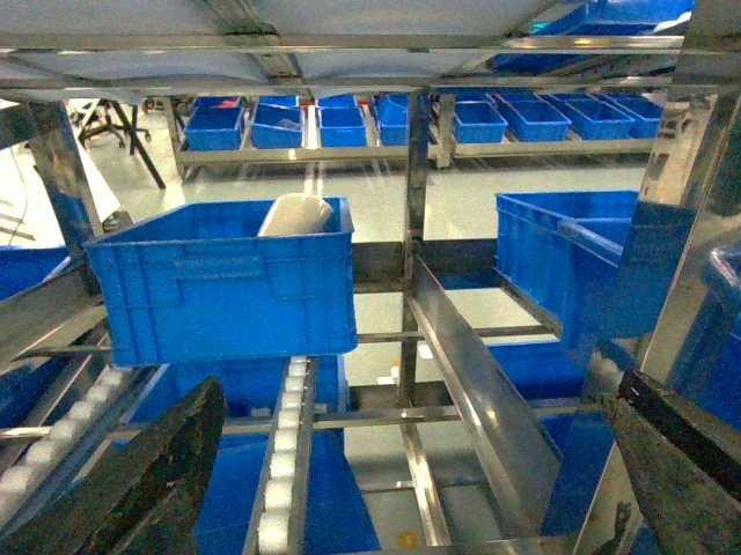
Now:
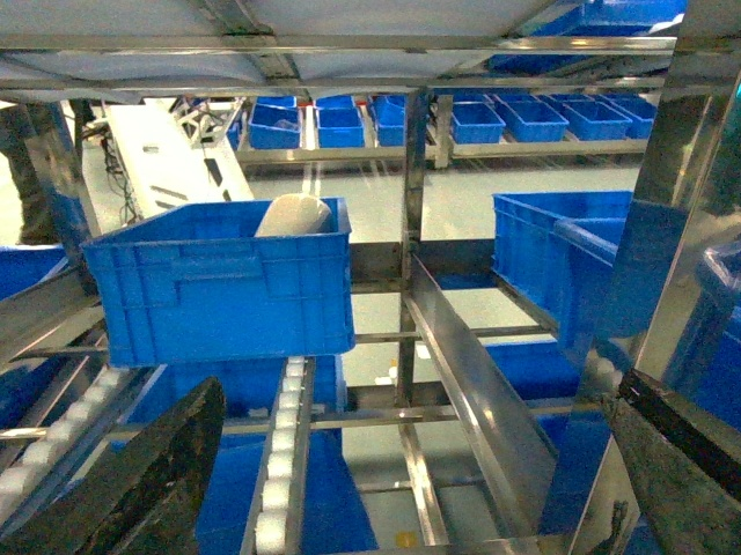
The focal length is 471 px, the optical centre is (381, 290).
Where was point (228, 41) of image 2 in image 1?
[231, 40]
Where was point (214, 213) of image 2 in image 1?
[217, 212]
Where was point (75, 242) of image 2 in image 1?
[78, 241]
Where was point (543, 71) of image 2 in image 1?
[546, 70]
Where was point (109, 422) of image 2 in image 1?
[112, 422]
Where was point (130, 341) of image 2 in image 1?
[132, 341]
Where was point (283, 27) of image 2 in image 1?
[286, 26]
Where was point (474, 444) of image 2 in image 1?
[476, 444]
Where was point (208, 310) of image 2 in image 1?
[211, 309]
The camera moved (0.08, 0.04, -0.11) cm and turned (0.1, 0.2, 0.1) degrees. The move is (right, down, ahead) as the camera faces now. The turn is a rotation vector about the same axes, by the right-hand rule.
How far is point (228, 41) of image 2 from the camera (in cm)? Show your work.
Match in image 1: (231, 40)
Lens distortion: small
Without the rotation = (231, 40) rotated by (-0.1, -0.2, -0.1) degrees = (229, 41)
Disparity in x = 229 - 228 = 1 px, too small to triangulate
Depth ~ 35.5 cm
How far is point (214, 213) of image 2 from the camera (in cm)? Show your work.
Match in image 1: (217, 212)
Lens distortion: small
Without the rotation = (217, 212) rotated by (-0.1, -0.2, -0.1) degrees = (215, 213)
Disparity in x = 215 - 214 = 1 px, too small to triangulate
Depth ~ 91.0 cm
